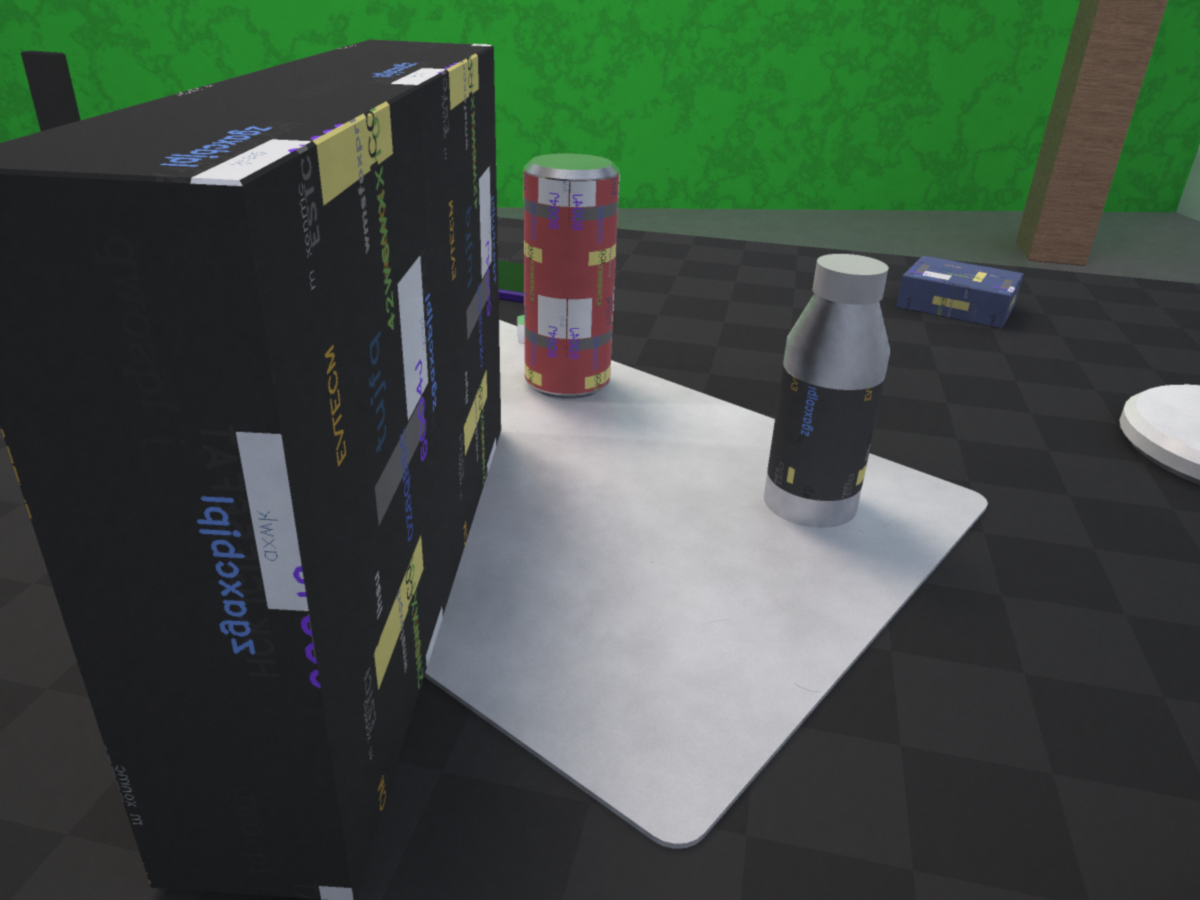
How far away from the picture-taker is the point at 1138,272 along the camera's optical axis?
10.602ft

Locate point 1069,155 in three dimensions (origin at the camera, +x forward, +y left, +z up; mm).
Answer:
(3117, -1650, 1035)

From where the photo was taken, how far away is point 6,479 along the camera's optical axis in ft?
1.43

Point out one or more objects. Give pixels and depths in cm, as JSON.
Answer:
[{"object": "box", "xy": [960, 291], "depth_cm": 67.8}, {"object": "can", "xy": [569, 272], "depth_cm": 49.2}]

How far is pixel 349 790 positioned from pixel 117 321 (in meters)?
0.14

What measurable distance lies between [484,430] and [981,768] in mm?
257

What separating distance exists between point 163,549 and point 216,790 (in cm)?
7.5

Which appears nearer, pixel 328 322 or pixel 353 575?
pixel 328 322

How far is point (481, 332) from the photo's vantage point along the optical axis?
0.41m

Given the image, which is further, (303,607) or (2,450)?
(2,450)

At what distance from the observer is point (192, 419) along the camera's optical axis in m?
0.17

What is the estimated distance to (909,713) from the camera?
0.32 m

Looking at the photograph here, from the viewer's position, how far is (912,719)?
31.8 centimetres

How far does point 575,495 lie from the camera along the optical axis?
1.438 feet

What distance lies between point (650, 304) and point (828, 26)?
3.36m

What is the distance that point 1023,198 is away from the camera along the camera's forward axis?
13.060 feet

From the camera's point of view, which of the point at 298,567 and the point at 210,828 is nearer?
the point at 298,567

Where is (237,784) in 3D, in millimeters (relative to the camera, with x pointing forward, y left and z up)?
(225, 92, -85)
